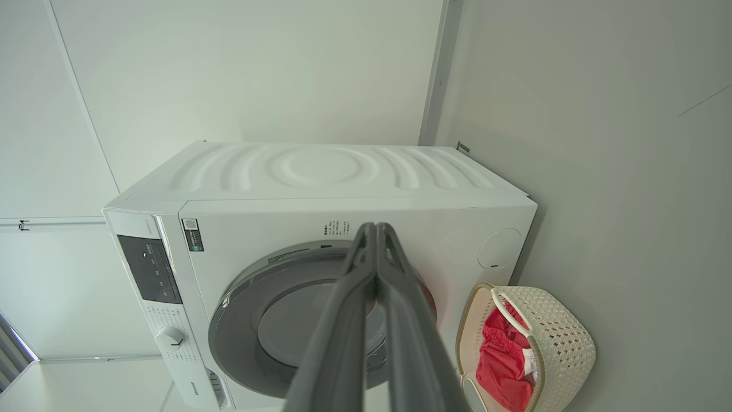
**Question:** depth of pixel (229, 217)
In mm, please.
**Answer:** about 406 millimeters

